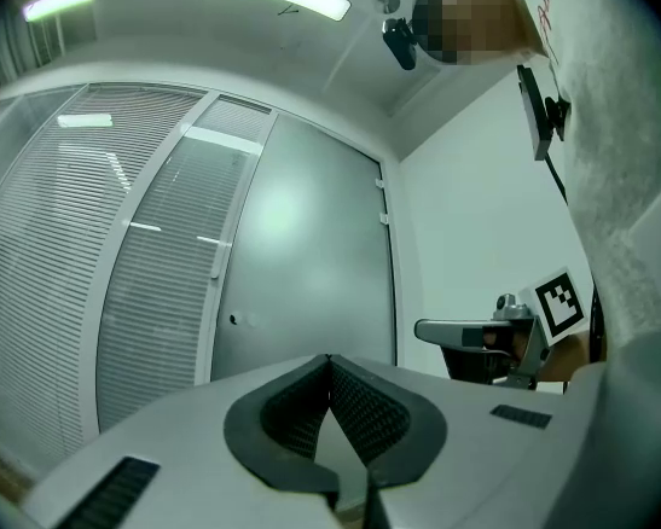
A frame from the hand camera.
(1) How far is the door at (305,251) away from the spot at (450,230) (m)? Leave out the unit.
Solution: 0.801
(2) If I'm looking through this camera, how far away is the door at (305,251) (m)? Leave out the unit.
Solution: 0.693
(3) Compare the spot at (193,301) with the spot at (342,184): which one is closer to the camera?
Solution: spot at (193,301)
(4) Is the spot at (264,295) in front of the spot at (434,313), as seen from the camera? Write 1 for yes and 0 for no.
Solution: 1
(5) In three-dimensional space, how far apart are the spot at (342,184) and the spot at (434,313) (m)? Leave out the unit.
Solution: 0.826
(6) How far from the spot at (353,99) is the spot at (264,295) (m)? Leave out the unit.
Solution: 1.907
